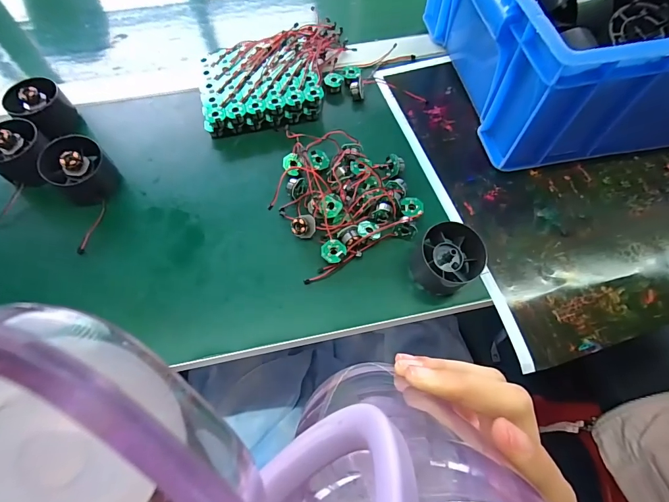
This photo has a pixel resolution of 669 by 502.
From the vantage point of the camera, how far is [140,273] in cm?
31.4

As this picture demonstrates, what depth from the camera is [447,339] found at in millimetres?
536

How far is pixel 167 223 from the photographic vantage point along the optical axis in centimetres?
33.8

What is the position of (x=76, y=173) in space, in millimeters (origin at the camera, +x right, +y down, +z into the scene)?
(-228, -69, 327)

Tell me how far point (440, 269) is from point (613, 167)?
22.8 cm

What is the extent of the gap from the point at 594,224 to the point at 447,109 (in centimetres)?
18.6

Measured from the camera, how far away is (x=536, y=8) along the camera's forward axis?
0.911 ft

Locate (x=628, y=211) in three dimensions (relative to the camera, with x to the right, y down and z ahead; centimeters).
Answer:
(27.4, -3.7, 34.4)

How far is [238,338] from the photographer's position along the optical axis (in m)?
0.29

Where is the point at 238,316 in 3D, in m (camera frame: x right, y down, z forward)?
(-0.077, 0.052, 0.296)

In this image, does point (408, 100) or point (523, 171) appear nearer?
point (523, 171)

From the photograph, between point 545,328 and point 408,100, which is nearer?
point 545,328

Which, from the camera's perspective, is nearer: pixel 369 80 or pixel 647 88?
pixel 647 88

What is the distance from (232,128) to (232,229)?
115mm

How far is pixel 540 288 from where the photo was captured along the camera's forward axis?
0.31m

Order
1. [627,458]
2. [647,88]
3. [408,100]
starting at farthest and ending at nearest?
[627,458], [408,100], [647,88]

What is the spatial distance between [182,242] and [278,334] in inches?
4.93

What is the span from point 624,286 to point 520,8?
0.24m

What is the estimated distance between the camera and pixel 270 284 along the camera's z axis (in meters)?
0.31

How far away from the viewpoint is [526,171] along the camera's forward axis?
0.36 m

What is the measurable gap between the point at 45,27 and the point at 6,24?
416mm

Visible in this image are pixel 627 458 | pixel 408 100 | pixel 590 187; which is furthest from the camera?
pixel 627 458

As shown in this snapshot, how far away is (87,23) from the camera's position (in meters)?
1.08
